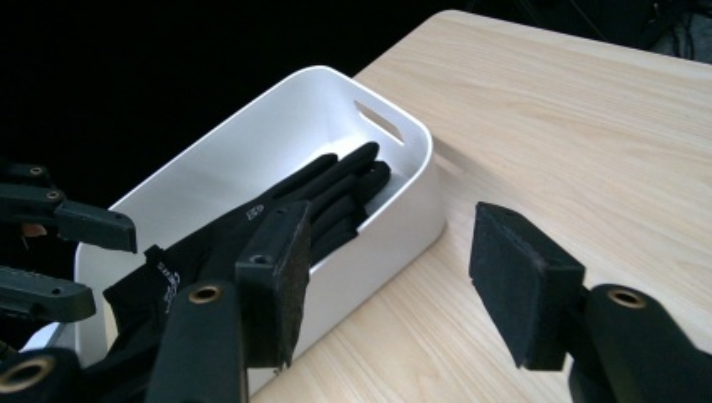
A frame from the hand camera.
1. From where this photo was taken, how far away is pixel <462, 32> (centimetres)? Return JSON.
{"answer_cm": 46.1}
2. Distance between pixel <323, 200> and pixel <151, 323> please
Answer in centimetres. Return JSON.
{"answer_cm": 13.9}
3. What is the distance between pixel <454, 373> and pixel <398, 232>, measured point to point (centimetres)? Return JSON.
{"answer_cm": 10.0}
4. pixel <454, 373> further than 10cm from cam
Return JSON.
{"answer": true}
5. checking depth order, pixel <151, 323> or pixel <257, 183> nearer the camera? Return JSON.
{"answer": "pixel <151, 323>"}
